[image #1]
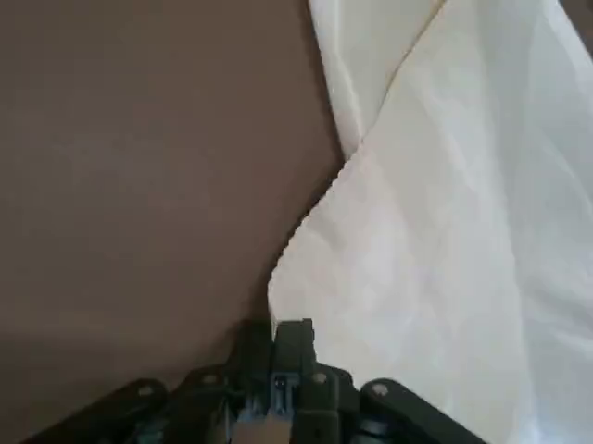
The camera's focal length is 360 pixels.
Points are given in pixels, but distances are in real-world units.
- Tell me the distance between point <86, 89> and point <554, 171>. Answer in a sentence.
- It comes to 466 mm.
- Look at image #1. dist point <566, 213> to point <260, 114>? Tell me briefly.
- About 420 mm apart.
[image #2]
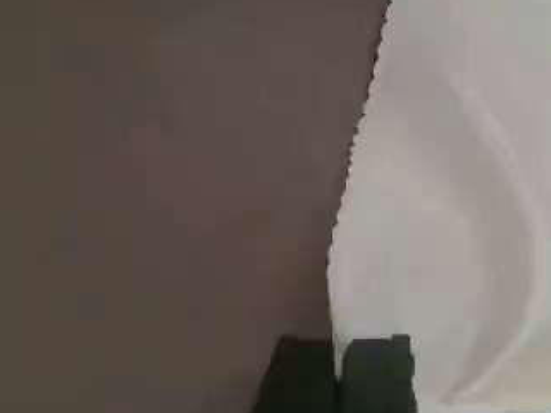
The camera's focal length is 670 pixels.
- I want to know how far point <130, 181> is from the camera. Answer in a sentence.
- That's 214 mm.
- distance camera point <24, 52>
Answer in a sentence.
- It's roughly 217 mm from the lens.
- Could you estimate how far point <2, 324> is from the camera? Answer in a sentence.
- It's roughly 208 mm from the lens.
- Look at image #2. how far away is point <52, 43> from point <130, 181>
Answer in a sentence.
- I'd say 50 mm.
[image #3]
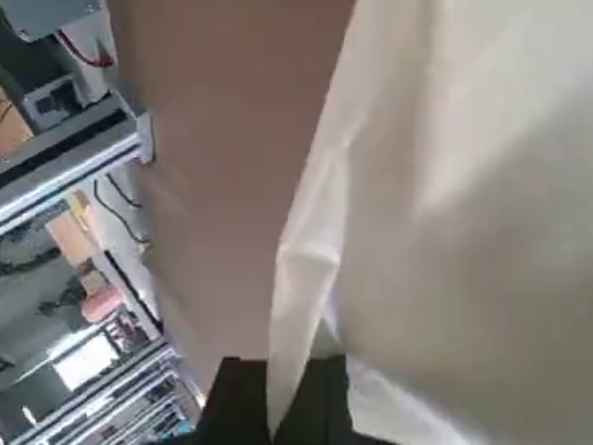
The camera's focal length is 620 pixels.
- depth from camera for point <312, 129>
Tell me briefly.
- Somewhere near 237 mm.
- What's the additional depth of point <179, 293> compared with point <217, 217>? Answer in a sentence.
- Point <179, 293> is 402 mm farther back.
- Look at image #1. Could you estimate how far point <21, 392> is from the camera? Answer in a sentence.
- It's 118 mm away.
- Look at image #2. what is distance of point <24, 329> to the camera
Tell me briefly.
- Roughly 208 mm.
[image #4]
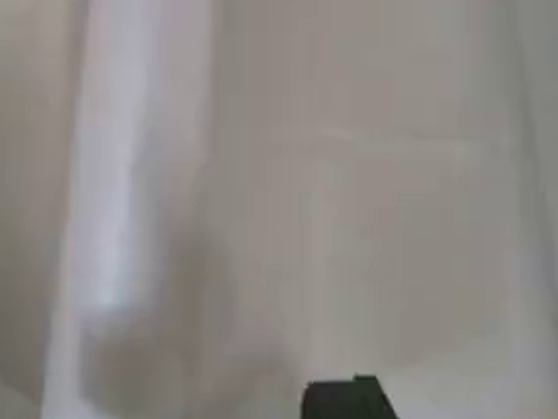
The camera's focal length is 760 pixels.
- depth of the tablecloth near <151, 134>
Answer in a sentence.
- The camera is 191 mm from the tablecloth near <151, 134>.
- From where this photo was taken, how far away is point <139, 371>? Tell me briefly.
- Looks like 199 mm.
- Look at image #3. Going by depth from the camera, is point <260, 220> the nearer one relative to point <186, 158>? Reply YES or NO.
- YES
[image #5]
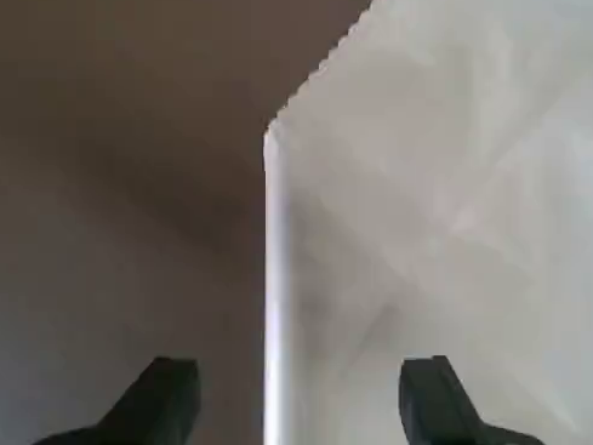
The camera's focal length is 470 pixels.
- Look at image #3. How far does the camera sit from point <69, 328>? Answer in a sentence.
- I'd estimate 3932 mm.
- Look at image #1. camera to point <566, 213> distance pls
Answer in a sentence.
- It's about 424 mm away.
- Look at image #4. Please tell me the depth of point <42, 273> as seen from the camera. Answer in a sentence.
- It's about 191 mm away.
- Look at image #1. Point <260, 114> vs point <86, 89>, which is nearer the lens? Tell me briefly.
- Point <86, 89>, by the look of it.
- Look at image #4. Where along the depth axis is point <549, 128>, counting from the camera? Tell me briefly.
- Roughly 233 mm from the viewpoint.
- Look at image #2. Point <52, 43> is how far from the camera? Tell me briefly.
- Somewhere near 218 mm.
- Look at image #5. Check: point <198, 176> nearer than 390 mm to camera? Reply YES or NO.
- YES
